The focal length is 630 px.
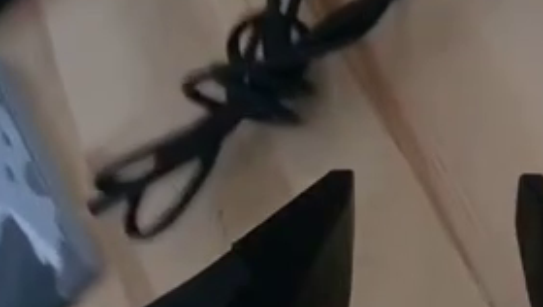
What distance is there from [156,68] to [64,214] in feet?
0.261

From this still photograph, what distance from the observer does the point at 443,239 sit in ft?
0.676

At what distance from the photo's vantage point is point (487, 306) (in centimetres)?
19.5

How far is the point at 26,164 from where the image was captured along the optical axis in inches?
13.17

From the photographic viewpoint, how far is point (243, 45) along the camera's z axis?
258 millimetres

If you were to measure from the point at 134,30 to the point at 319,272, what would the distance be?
0.849 ft

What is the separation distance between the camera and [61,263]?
1.015 feet

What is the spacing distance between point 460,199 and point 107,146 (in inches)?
6.86

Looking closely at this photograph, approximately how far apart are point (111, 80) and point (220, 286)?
26.1 centimetres

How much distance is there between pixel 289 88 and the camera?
23.9 centimetres

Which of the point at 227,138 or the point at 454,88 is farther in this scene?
the point at 227,138

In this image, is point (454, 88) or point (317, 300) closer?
point (317, 300)

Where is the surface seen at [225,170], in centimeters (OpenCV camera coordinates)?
(-1.7, 0.6, 26.6)

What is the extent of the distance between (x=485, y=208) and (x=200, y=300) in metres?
0.153

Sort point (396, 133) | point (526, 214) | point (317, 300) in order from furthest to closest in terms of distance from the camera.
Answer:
point (396, 133), point (526, 214), point (317, 300)

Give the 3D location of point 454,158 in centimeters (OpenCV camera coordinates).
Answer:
(6.2, 0.2, 20.8)

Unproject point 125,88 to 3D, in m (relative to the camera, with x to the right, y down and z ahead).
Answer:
(-0.067, -0.031, 0.310)

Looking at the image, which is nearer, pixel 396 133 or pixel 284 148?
pixel 396 133

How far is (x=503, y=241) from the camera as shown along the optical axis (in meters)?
0.194

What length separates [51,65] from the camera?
0.346m

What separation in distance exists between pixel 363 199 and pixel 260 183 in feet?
0.152

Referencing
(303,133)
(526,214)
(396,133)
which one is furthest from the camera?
(303,133)

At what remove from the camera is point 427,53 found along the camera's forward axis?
0.219 meters
